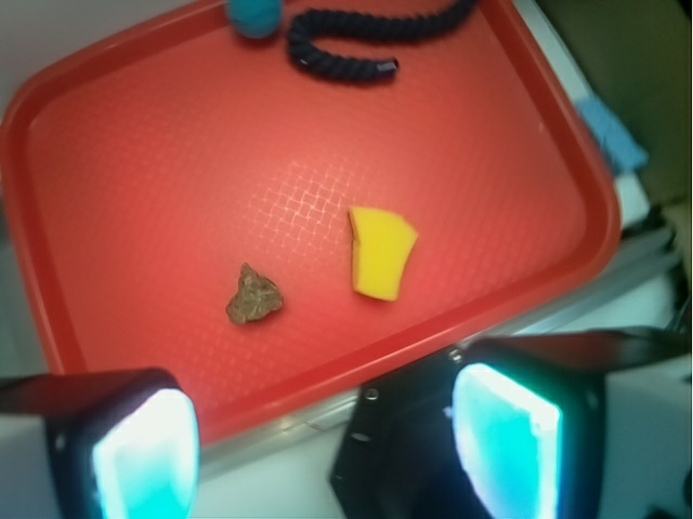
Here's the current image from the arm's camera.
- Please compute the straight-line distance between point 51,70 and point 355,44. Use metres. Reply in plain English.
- Close to 0.248 metres.
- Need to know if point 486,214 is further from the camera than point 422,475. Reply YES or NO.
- YES
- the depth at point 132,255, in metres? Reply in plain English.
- Its depth is about 0.253 metres.
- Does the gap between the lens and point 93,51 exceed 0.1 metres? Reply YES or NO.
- YES
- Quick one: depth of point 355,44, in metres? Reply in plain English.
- About 0.267 metres from the camera.
